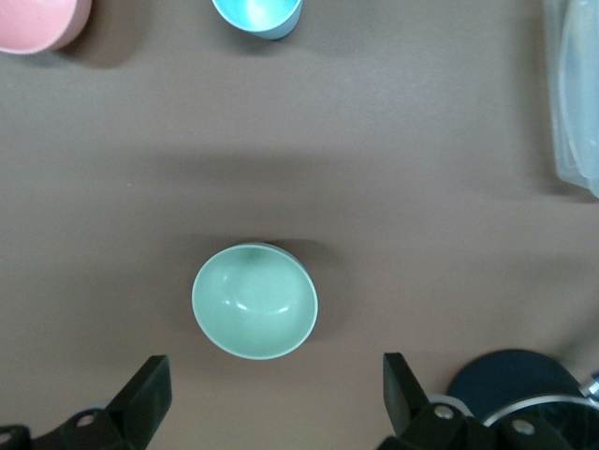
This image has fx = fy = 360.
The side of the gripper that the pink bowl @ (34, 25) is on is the left.
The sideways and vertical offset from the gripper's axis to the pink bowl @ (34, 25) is 0.26 m left and 0.24 m up.
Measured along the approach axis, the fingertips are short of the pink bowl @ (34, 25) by 0.23 m.
